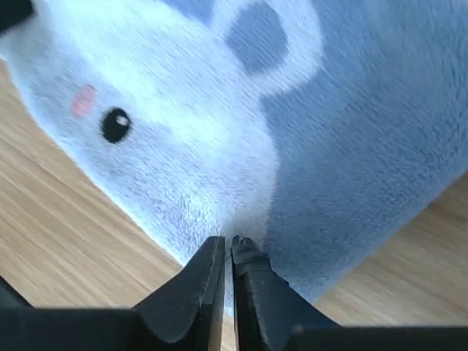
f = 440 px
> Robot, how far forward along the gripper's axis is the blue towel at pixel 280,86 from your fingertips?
26 millimeters
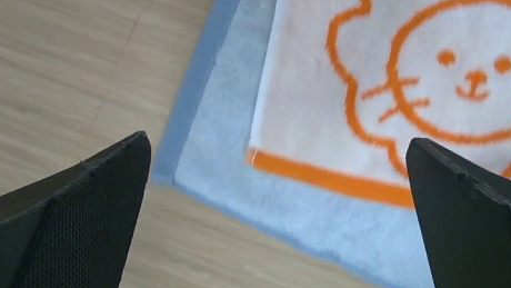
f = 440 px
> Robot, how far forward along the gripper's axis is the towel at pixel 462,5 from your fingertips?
128 millimeters
